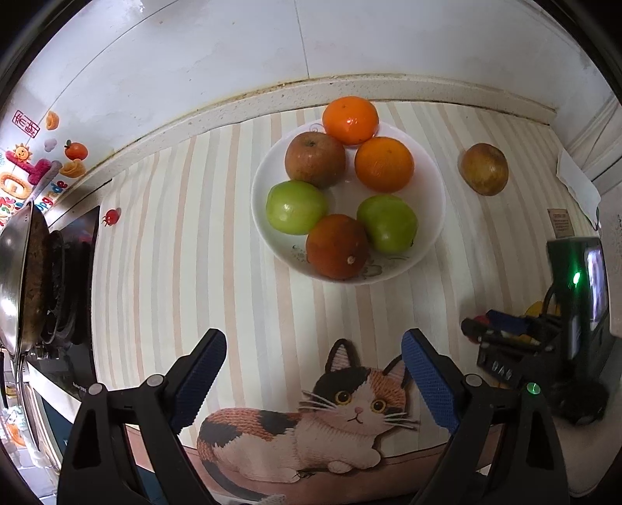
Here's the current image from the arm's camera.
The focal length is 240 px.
the bowl seen at (435, 202) depth (from camera)	0.224 metres
viewer distance to point (186, 417)	0.064 metres
camera depth of the cat mat seen at (311, 427)	0.214 metres
point (262, 138) vs point (404, 262) nearer	point (404, 262)
point (149, 330) distance from viewpoint	0.260 metres
point (210, 249) range from camera	0.272 metres
point (211, 188) camera depth	0.292 metres
camera depth of point (350, 345)	0.230 metres
